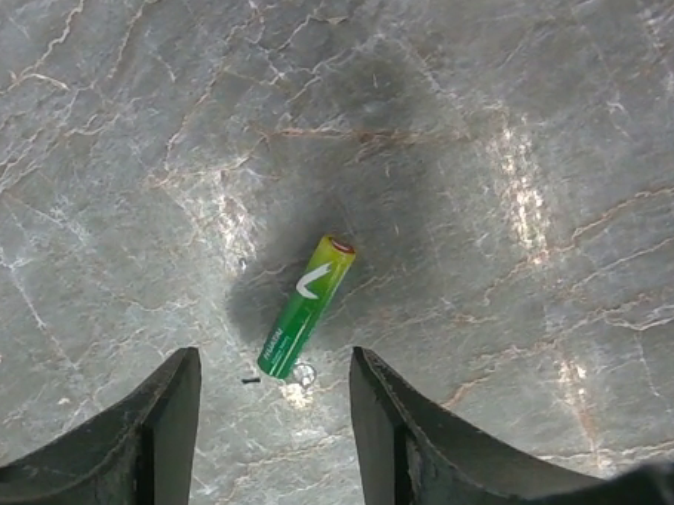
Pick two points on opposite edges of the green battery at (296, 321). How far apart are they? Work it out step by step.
Actual span ≈ 4.3 cm
Endpoints: (268, 374), (341, 242)
Span in pixels = √((341 − 268)² + (374 − 242)²) = 151 px
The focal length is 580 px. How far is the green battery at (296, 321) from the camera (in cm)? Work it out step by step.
Distance from the camera = focal length × actual span / span in pixels = 580 × 4.3 / 151 = 16.5 cm
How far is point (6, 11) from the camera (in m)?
0.155
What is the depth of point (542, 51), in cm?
13.6
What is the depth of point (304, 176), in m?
0.155
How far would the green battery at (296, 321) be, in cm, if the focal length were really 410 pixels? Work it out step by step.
Distance from the camera = focal length × actual span / span in pixels = 410 × 4.3 / 151 = 11.7 cm
